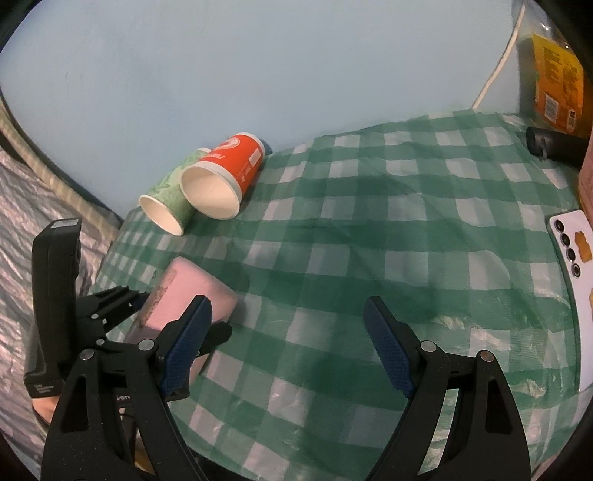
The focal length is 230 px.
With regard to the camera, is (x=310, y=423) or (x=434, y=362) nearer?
(x=434, y=362)

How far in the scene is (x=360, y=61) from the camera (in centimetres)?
19.9

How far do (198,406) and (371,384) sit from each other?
6.04 inches

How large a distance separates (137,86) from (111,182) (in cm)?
33.4

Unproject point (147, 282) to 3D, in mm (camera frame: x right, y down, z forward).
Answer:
(-212, 64, 296)

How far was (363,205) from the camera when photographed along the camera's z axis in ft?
0.671

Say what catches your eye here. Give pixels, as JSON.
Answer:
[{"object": "pink mug", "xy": [189, 296]}, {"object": "white phone", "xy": [571, 274]}]

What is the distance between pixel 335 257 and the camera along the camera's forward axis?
18.8 cm

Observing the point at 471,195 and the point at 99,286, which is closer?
the point at 471,195

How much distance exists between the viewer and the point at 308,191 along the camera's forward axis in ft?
0.814

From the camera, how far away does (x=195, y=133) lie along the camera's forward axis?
32.8 centimetres

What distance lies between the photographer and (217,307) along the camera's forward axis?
163 millimetres

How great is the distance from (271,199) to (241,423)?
0.235 metres

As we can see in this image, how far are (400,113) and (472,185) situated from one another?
14.9 cm

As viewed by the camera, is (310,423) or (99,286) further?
(99,286)

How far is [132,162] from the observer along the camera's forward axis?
0.397 m

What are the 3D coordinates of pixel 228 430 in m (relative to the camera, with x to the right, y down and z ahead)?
(-0.049, 0.156, 0.135)

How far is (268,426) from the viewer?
12.8 centimetres
